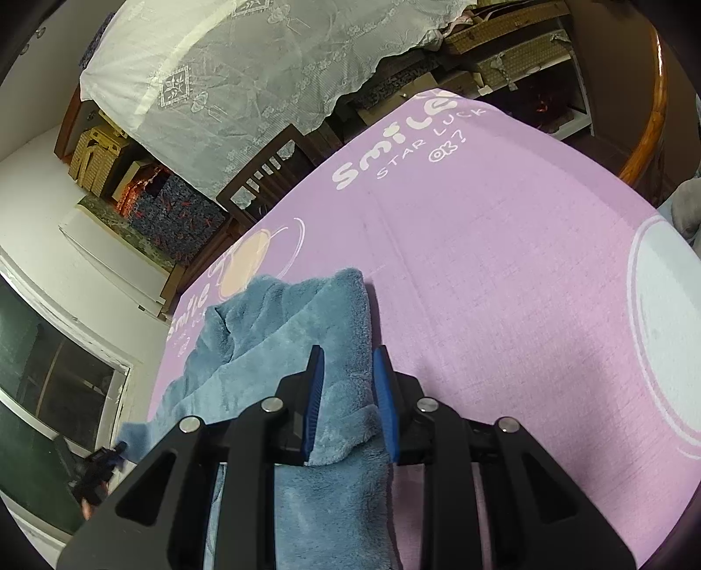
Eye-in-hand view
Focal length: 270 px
### Tell me which of pixel 472,218 and pixel 165,99 sits nearer to the lens.
The nearer one is pixel 472,218.

### Report the depth value at the dark wooden chair near 263,176. (Use "missing" if it's out of view.)
Close to 81.3 centimetres.

### depth of pixel 415,83
80.7 centimetres.

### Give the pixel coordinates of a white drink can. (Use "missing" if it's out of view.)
missing

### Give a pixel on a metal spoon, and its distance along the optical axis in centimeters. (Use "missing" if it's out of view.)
missing

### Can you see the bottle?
no

